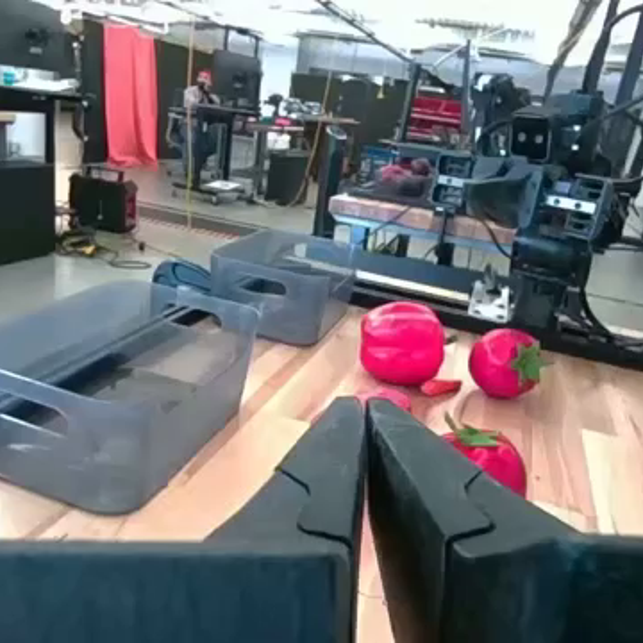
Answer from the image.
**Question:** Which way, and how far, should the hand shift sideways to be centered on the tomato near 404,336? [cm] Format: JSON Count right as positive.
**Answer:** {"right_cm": 7.2}

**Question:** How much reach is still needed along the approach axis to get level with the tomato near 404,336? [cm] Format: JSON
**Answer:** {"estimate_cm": 41.1}

